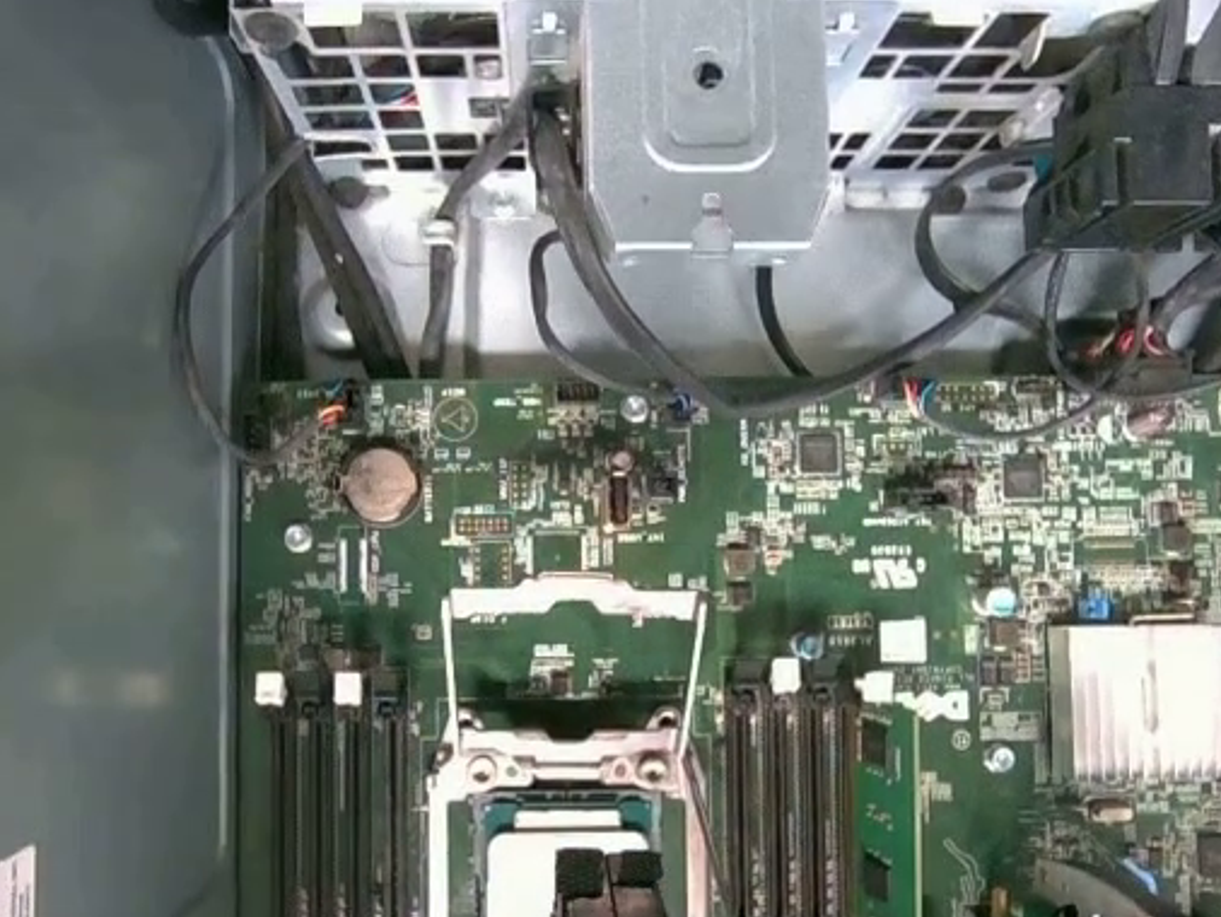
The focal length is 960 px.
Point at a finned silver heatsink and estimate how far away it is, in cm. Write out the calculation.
Position in the image: (1137, 693)
Opposite edges: (1138, 627), (1142, 781)
Size in pixels = √((1142 − 1138)² + (781 − 627)²) = 154 px
Actual size ≈ 4.2 cm
Distance from the camera = focal length × actual size / size in pixels = 960 × 4.2 / 154 = 26.2 cm
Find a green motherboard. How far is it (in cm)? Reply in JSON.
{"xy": [647, 686], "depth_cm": 26.6}
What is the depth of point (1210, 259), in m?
0.255
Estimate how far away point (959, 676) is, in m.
0.267
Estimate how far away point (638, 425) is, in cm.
27.0
